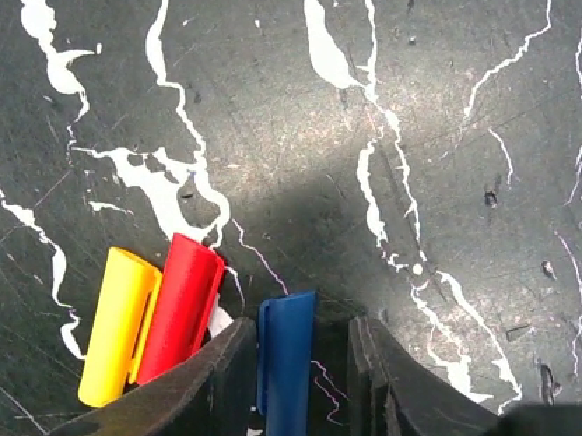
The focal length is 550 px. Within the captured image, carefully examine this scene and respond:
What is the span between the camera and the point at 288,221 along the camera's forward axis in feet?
0.49

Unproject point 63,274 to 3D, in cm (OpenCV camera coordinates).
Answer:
(-6.2, 1.6, 15.3)

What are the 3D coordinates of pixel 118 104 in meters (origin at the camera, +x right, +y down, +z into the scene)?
(-0.045, -0.030, 0.152)

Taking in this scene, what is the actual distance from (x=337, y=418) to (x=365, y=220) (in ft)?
0.19

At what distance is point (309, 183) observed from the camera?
150 millimetres

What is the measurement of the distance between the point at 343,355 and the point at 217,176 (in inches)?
2.37

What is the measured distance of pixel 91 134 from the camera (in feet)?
0.50

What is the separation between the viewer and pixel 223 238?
15.2 cm

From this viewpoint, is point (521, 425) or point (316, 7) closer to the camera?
point (521, 425)

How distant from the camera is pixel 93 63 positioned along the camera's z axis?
0.15m

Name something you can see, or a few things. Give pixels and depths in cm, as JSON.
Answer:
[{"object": "red cap", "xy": [179, 308], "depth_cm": 14.4}, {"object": "yellow cap", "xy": [118, 324], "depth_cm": 14.5}, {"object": "blue cap", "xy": [286, 366], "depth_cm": 14.5}]

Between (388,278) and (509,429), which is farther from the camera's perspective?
(388,278)

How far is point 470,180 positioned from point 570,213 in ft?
0.10

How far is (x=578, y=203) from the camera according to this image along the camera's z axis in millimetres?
148

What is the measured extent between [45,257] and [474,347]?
12.1cm

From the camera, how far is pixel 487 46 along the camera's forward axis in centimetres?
14.8

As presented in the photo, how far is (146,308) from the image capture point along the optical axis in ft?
0.49

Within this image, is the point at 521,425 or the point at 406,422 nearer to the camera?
the point at 521,425
